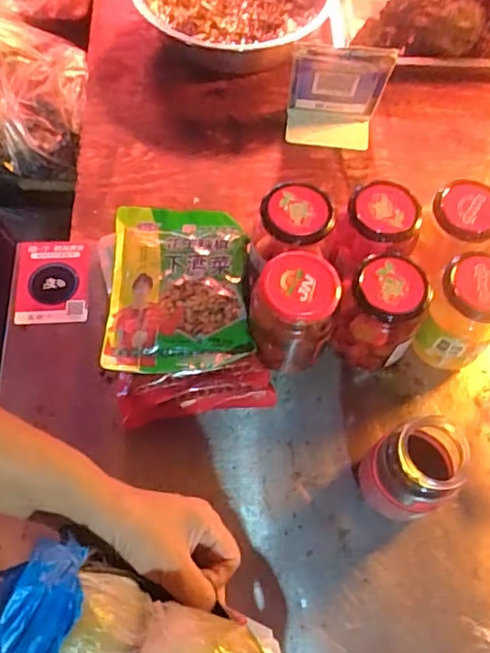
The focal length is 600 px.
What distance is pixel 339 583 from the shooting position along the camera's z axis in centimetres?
52.9

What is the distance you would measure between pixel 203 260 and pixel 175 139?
0.957ft

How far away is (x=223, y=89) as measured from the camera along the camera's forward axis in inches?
34.19

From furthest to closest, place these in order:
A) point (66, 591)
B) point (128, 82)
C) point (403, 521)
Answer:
point (128, 82) > point (403, 521) > point (66, 591)

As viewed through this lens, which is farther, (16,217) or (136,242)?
(16,217)

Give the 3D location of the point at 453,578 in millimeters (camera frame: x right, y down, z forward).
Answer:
(190, 230, 536)

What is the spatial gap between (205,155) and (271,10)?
31.8cm

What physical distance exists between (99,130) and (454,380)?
0.563 metres

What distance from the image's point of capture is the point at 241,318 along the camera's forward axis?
58.1 cm

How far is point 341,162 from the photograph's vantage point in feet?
2.648

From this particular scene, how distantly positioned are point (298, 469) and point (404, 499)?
117 mm

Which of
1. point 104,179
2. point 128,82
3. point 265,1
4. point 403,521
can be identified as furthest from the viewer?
point 265,1

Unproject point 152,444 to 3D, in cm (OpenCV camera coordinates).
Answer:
(-9.4, 11.9, 60.2)

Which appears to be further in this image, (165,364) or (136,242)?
(136,242)

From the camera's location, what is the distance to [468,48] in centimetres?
89.1

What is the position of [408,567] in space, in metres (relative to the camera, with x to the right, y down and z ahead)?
(0.149, 0.221, 0.539)

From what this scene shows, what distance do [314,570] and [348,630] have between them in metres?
0.057

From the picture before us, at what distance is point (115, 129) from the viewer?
82.5 cm

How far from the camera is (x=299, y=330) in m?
0.529

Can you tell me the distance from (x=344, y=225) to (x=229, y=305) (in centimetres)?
14.7

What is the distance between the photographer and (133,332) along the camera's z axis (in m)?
0.575

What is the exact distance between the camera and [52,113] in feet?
2.698

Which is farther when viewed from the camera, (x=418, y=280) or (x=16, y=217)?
(x=16, y=217)
